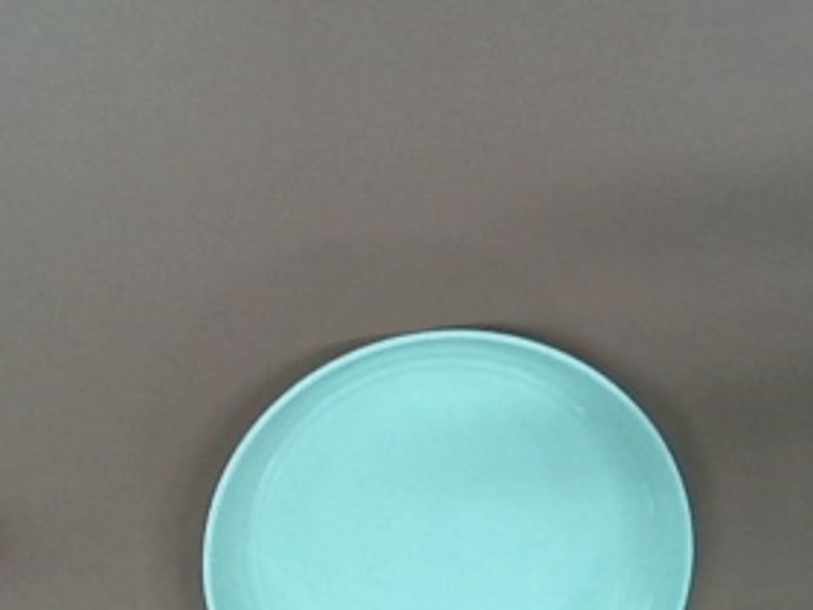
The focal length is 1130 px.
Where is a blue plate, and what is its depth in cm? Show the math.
Position in the image: (454, 533)
Edges: (204, 556), (692, 556)
Apparent span = 692 - 204 = 488 px
Real span ~ 19.6 cm
Depth = focal length * real span / apparent span = 1130 * 19.6 / 488 = 45.4 cm
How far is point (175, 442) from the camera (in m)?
0.462
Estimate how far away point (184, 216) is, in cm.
43.7
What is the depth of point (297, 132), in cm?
43.0
